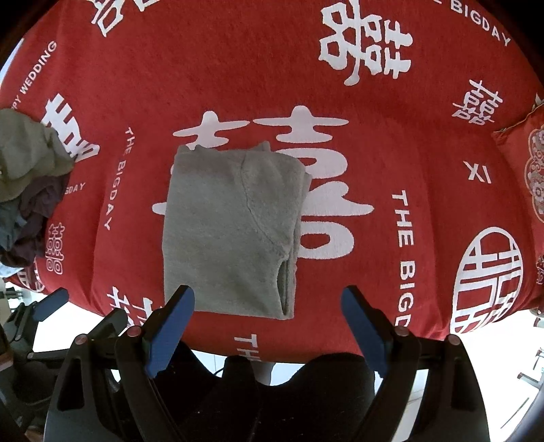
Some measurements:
(1) Between pixel 101,197 and pixel 410,120, how far is it?
[A] 1.59 metres [B] 0.82 metres
Solution: [B]
(2) pixel 375,86 further than 0.7 metres from cam
[A] No [B] Yes
Solution: [A]
(3) Find the real distance, not the image one, between pixel 261,321 and pixel 383,93.
[A] 2.20 metres [B] 0.49 metres [C] 0.23 metres [D] 1.04 metres
Solution: [B]
(4) If I'm looking through this camera, how far away is pixel 376,293?
[A] 0.17 metres [B] 0.29 metres [C] 0.10 metres
Solution: [B]
(5) How far away does pixel 261,321 sit from the point where this was shot?
[A] 0.32 metres [B] 0.59 metres [C] 0.17 metres [D] 1.08 metres
Solution: [A]
(6) Determine the distance from pixel 375,86 to pixel 152,88.
[A] 0.46 metres [B] 0.28 metres
Solution: [A]
(7) Of pixel 101,197 and pixel 152,88, which one is farther from the camera?
[A] pixel 152,88 [B] pixel 101,197
Solution: [B]
